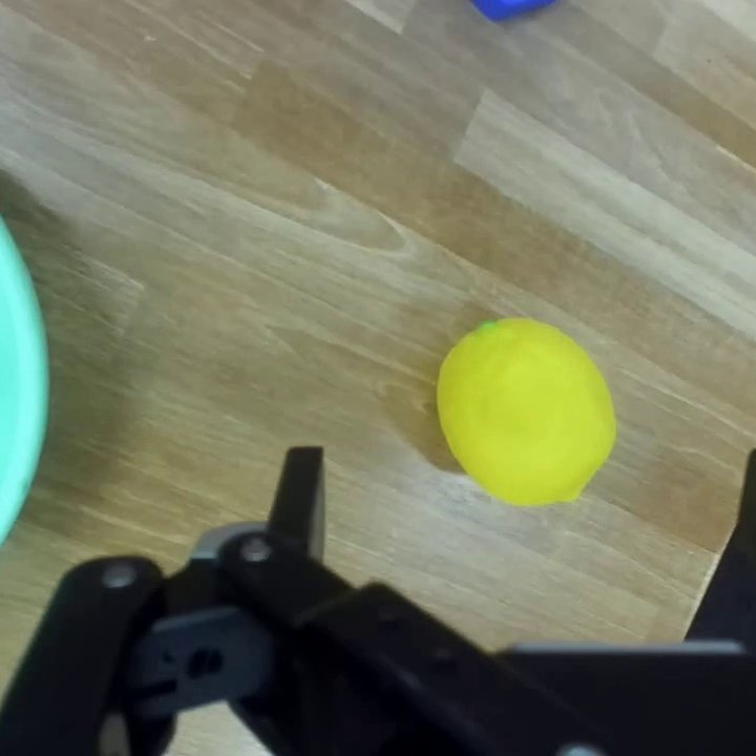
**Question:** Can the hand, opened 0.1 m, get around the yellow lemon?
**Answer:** yes

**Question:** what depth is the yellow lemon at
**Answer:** approximately 0.216 m

